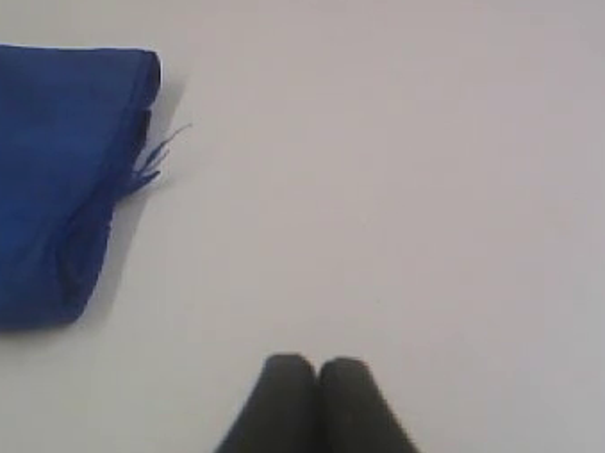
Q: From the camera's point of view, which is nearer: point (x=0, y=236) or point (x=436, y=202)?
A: Point (x=0, y=236).
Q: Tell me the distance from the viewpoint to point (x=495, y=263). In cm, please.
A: About 38.0 cm.
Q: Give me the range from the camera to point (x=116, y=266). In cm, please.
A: About 37.2 cm.
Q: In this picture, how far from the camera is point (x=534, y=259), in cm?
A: About 38.2 cm.
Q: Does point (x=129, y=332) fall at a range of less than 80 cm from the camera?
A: Yes.
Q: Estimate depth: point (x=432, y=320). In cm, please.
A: About 35.2 cm.
